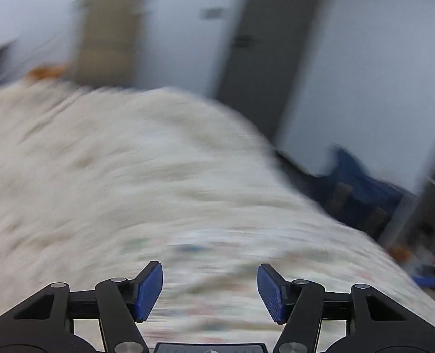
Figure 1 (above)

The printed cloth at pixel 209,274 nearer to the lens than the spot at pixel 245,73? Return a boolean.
True
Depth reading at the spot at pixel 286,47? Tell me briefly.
Approximately 229 cm.
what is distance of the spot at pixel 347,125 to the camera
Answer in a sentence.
Its depth is about 197 cm.
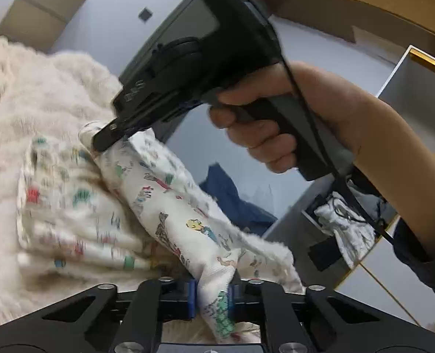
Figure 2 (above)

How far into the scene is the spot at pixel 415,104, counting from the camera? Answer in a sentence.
The depth is 148 cm.
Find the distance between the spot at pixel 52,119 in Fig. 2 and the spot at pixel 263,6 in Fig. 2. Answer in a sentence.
I get 269 cm.
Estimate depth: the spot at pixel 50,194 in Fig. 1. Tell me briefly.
About 50 cm from the camera.
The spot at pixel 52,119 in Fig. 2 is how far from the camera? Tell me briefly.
Close to 40 cm.
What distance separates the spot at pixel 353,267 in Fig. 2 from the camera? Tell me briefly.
110 cm from the camera.
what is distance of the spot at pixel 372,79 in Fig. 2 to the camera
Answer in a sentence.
The depth is 184 cm.
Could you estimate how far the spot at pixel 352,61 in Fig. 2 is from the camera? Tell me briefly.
196 cm, roughly.
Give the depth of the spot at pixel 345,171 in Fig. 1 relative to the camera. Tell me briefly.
144 cm from the camera.
